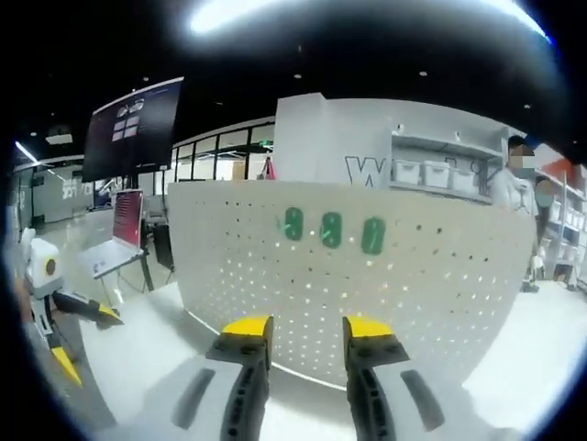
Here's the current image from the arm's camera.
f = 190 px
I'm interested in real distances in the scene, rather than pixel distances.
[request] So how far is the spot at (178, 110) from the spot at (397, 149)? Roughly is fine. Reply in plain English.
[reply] Approximately 2.5 meters.
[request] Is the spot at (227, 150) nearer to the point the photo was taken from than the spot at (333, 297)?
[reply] No
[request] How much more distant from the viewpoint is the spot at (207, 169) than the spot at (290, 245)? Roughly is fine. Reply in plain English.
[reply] by 4.2 meters
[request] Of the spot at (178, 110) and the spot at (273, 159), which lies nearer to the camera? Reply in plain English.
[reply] The spot at (178, 110) is closest.
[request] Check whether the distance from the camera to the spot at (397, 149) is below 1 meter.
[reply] No
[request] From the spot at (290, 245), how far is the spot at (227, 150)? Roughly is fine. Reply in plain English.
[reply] Best guess: 4.6 meters.
